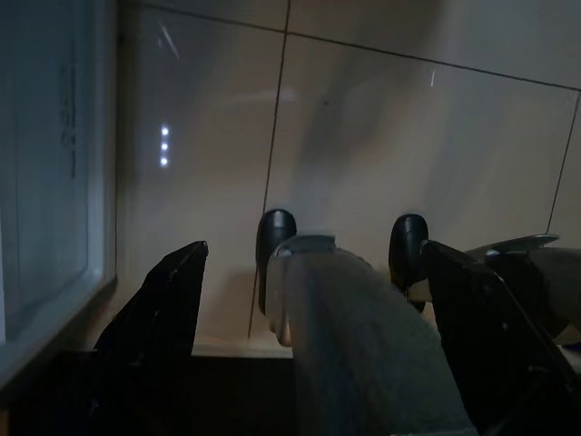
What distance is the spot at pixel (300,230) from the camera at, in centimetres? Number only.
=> 64.9
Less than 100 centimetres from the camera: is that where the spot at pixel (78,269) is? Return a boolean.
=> true
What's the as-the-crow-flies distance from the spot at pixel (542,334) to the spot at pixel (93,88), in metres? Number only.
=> 0.517
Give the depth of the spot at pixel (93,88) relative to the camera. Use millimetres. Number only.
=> 454
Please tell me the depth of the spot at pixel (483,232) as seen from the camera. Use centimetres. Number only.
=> 71.2
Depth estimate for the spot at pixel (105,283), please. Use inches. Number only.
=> 21.8
